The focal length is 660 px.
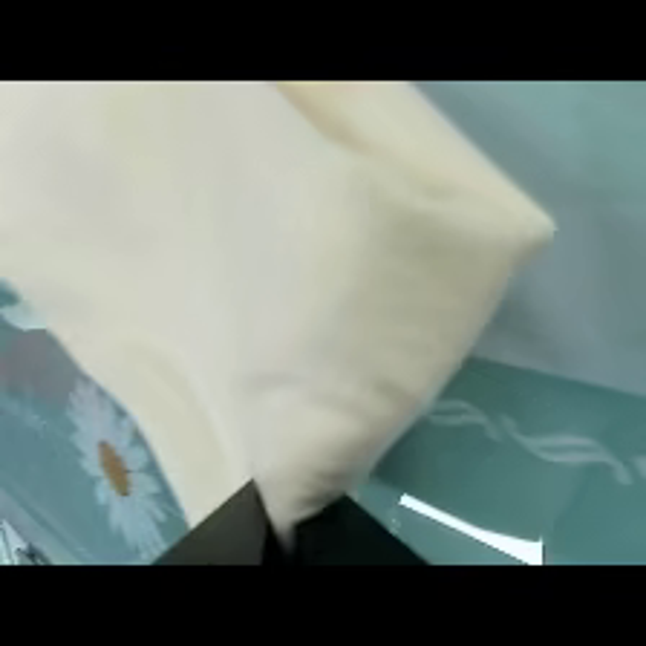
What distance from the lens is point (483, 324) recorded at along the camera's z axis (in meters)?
0.17

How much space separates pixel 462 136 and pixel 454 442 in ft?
0.29

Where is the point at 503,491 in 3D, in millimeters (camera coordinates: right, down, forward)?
(64, 38, 189)

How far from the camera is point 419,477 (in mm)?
215

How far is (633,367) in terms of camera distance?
149 millimetres

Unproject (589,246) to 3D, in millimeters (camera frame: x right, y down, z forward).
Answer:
(69, -25, 148)

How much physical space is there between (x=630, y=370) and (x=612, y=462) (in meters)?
0.03

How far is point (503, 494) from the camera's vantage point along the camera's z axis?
190 mm

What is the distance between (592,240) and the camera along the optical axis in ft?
0.48

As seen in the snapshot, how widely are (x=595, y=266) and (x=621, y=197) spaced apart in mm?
16

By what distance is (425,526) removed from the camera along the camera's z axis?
220 mm

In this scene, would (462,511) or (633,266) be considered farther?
(462,511)

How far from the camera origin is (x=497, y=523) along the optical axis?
7.66 inches

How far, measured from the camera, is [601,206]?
143mm

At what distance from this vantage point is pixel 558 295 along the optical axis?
15.7cm

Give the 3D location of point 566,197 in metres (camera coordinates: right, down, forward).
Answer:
(0.064, -0.036, 0.148)

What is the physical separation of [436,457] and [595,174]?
97 millimetres

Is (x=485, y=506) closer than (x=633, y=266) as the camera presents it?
No

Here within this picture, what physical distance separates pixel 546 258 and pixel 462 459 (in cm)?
6.9
